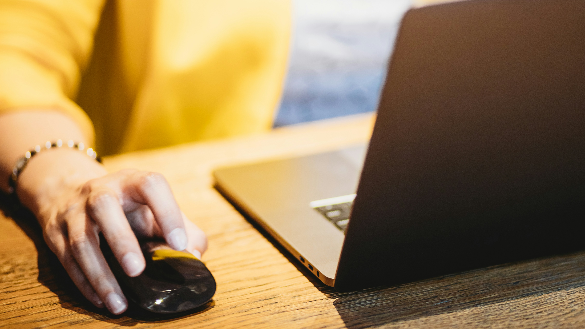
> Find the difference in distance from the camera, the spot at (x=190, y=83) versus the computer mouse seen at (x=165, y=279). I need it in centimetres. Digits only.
49.1
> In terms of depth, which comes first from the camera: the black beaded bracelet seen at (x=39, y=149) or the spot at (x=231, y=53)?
black beaded bracelet seen at (x=39, y=149)
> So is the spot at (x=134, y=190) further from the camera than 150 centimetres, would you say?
No
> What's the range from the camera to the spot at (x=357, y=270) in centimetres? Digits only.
58.9
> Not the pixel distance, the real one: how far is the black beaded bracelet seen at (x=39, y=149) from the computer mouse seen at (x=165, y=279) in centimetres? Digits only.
22.1
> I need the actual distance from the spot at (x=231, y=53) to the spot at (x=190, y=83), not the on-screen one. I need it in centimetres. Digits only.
6.1
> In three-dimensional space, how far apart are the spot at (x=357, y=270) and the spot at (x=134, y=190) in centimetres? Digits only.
16.8
